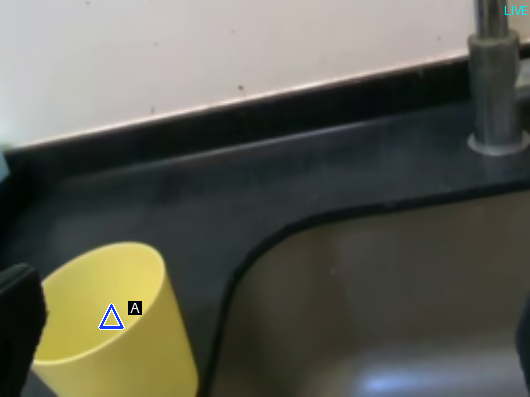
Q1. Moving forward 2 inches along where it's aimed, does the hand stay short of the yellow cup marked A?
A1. Yep

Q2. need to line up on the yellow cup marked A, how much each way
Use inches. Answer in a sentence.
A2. To line the gripper up with the yellow cup marked A, it should move 3.8 inches left and 5.5 inches down.

